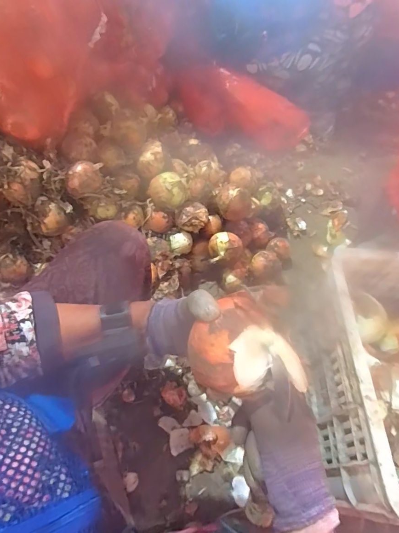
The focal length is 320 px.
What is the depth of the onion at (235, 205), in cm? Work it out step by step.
Edges: (215, 202), (252, 202)
True span: about 10.0 cm
Apparent span = 252 - 215 = 37 px
Depth = focal length * true span / apparent span = 320 * 10.0 / 37 = 86.5 cm
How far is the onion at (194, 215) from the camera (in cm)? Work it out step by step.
Edges: (175, 217), (208, 217)
True span: about 8.8 cm
Apparent span = 208 - 175 = 33 px
Depth = focal length * true span / apparent span = 320 * 8.8 / 33 = 85.3 cm
